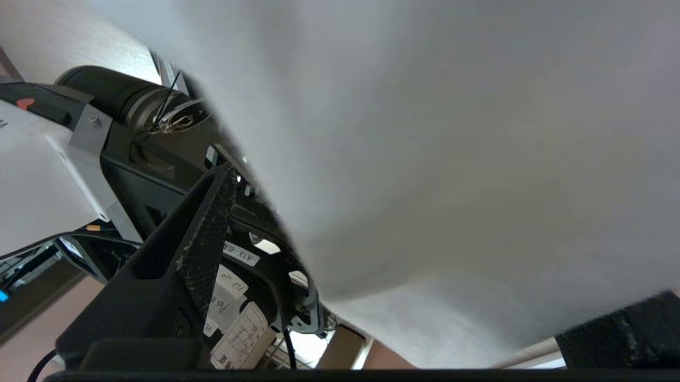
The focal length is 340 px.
What distance is the point at <149, 211> from the camera at? Use inches. Digits only.
Answer: 13.1
So how far is the point at <253, 267> from the point at <19, 136>? Use inches. Digits only.
Answer: 11.6
Any idea how far the point at <149, 211> is from the point at <131, 174>? Use inches. Digits only.
Answer: 1.7
Can you tell if the point at <243, 293> is more than 15 inches away from the camera?
Answer: no
